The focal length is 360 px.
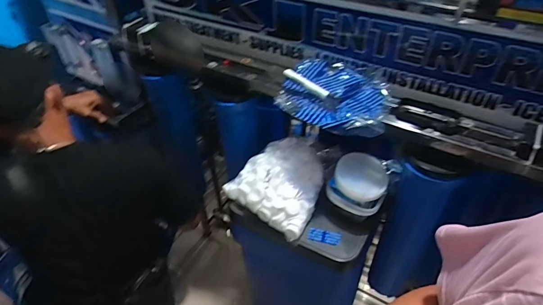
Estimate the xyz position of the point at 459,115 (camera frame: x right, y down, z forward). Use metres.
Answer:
(0.350, -0.068, 0.667)

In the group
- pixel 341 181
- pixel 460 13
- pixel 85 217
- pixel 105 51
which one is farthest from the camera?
pixel 105 51

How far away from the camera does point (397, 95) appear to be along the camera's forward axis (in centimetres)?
72.7

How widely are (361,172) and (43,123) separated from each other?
0.709 metres

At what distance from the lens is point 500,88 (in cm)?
65.2

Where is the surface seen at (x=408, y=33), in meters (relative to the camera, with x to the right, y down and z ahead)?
(0.261, -0.228, 0.684)

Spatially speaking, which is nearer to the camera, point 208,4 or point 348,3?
point 348,3

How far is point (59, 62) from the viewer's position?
51.72 inches

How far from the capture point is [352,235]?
78.8 centimetres

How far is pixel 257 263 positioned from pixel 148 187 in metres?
0.421

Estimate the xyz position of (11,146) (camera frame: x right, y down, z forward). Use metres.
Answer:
(-0.568, -0.012, 0.783)

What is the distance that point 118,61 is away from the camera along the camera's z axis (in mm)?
1156

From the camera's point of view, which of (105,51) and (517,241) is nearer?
(517,241)

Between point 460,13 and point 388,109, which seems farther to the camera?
point 388,109

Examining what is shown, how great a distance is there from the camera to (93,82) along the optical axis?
1353mm

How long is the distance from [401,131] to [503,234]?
39.6cm

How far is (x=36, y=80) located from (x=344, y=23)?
72.3cm

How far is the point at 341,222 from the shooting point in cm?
79.8

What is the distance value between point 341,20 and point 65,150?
28.35 inches

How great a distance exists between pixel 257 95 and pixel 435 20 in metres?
0.384

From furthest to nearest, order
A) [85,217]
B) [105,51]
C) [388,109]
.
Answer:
[105,51], [85,217], [388,109]

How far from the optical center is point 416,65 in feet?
2.332

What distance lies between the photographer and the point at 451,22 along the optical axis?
625 mm
